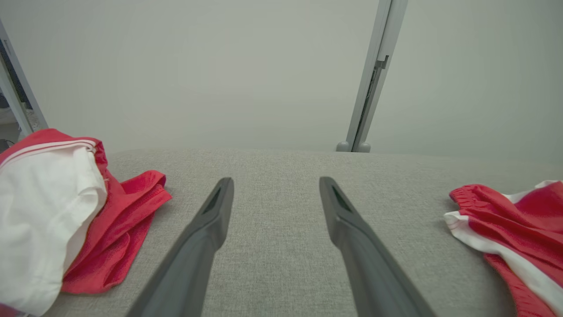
Need depth of pixel (316, 60) from the camera. Measure in cm.

It's about 58.5 centimetres away.

In terms of distance from the camera, does pixel (65, 209) exceed pixel (398, 213)?

No

What is the distance between the camera and pixel (180, 199), in cm?

Around 25.2 centimetres.

Find the distance between pixel (58, 262) and the camera. Measure in cm.

13.9 centimetres, roughly.

For the log: distance between pixel (316, 60) and pixel (257, 154), in cm?

It's about 37.1 centimetres.

Distance of pixel (257, 154) from the lens, in cm?

Approximately 37.0 centimetres.

So is pixel (144, 272) further from the camera than 30 centimetres, would you say?

No

